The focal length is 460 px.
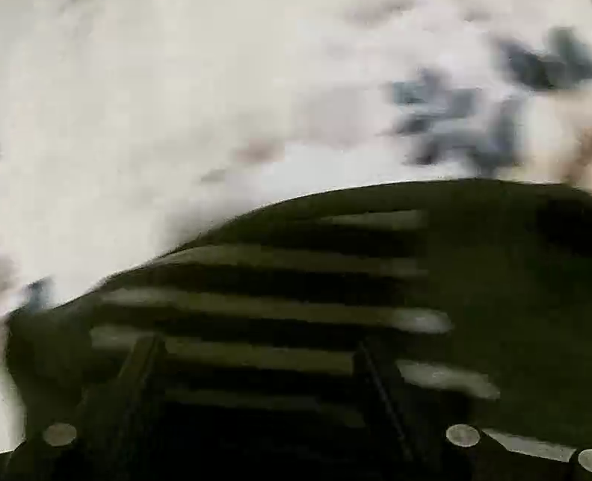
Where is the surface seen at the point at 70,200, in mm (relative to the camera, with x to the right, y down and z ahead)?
(-143, -25, 267)

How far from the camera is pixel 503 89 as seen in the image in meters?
0.197

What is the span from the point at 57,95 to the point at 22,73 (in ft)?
0.190

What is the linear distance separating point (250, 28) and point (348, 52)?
0.202 ft

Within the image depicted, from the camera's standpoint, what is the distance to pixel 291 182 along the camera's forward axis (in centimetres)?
22.5

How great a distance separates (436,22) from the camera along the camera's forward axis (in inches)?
8.29

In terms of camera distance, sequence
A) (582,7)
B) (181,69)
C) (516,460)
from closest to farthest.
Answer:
(516,460) < (582,7) < (181,69)

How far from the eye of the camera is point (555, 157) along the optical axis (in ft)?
0.607

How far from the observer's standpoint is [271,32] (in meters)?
0.238

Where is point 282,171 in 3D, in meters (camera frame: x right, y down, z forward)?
(-0.007, -0.034, 0.227)

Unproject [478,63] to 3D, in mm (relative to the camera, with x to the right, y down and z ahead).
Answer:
(91, -86, 202)

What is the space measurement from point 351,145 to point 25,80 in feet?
0.860

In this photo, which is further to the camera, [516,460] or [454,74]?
[454,74]

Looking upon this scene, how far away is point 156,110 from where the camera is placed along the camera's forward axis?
0.256 meters

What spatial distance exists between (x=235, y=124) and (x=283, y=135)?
0.094ft

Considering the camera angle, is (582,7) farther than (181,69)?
No

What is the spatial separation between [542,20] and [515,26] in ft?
0.053

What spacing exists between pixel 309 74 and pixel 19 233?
220mm

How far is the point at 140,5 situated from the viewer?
0.891 feet

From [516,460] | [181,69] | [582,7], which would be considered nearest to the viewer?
[516,460]

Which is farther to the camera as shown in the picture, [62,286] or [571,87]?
[62,286]

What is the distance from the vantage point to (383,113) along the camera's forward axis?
21.5 cm

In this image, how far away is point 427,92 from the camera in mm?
208
